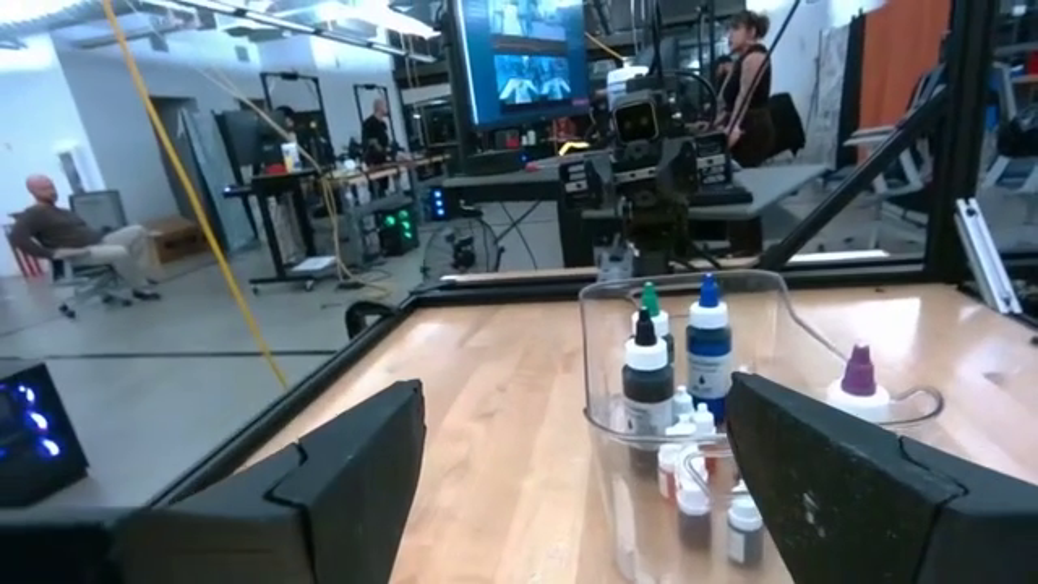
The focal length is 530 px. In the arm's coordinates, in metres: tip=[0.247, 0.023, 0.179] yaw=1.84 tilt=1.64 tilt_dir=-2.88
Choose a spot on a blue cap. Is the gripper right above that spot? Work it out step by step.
Blue cap: pixel (709, 291)
Going straight down, the gripper lands: below the image
Error right in the image ≈ 0.121 m
Error up in the image ≈ 0.277 m
Image right, in the arm's axes = (cos(yaw), sin(yaw)) = (cos(1.84), sin(1.84)) = (-0.266, 0.964)
Image up, in the arm's axes = (-sin(yaw), cos(yaw)) = (-0.964, -0.266)
Move = error right * image right + error up * image up = 0.121 * (-0.266, 0.964) + 0.277 * (-0.964, -0.266) = (-0.299, 0.043) m
Goal = tip + move = (0.247, 0.023) + (-0.299, 0.043) = (-0.052, 0.066) m
Length of the move = sqrt((-0.299)^2 + 0.043^2) = 0.302 m
Lined up (within 0.02 m)? 0.302 >= 0.02, so no
